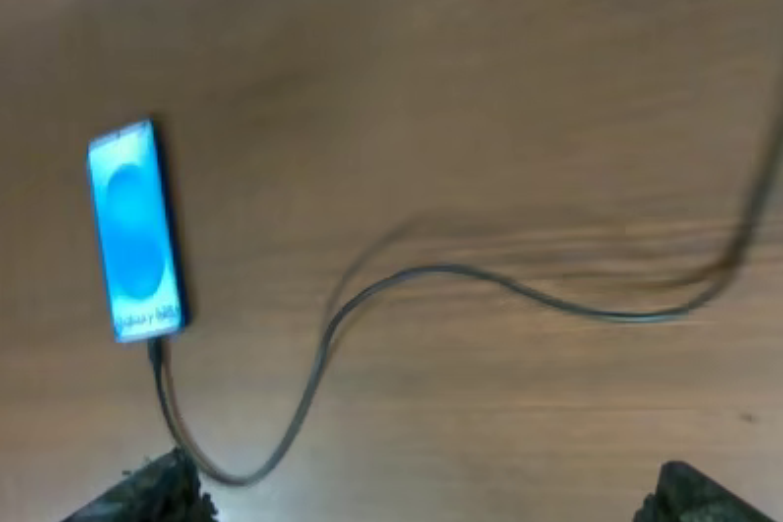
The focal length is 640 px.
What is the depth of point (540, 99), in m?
0.371
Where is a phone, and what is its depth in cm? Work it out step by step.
Pixel: (124, 156)
Edge pixels: (118, 131), (151, 337)
Apparent size = √((151 - 118)² + (337 - 131)²) = 209 px
Actual size ≈ 16.2 cm
Depth = focal length · actual size / apparent size = 640 · 16.2 / 209 = 49.6 cm
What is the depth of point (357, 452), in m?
0.419
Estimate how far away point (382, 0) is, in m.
0.413
